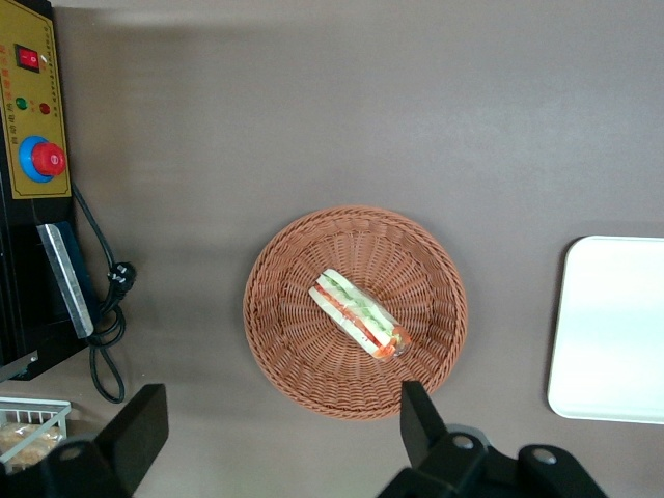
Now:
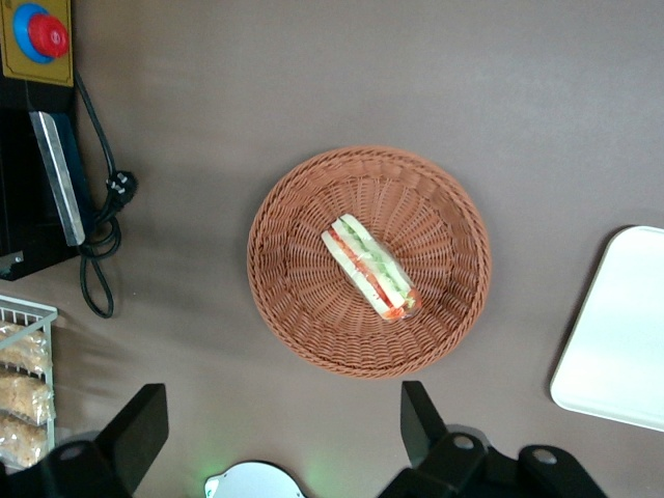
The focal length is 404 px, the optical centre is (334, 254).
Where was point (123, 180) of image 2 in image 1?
[123, 270]
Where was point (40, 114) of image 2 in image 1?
[46, 225]
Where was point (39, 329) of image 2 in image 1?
[55, 425]
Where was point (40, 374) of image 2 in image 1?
hidden
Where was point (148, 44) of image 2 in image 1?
[134, 150]
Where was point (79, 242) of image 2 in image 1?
[88, 333]
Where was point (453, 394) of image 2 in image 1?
[459, 422]
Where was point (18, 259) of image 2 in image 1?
[33, 359]
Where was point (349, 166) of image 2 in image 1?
[322, 227]
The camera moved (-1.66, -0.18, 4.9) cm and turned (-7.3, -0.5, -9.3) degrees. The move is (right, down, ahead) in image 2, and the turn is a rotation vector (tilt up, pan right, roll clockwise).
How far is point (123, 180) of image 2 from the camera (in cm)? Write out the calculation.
In image 1: (123, 270)
Lens distortion: small
Without the rotation = (123, 270) rotated by (7.3, 0.5, 9.3) degrees = (130, 184)
Disparity in x = 130 - 123 = 7 px, too small to triangulate
Estimated depth ≈ 53.3 cm
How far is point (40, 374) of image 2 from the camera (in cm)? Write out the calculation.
In image 1: hidden, so can't triangulate
Estimated depth ≈ 65.3 cm
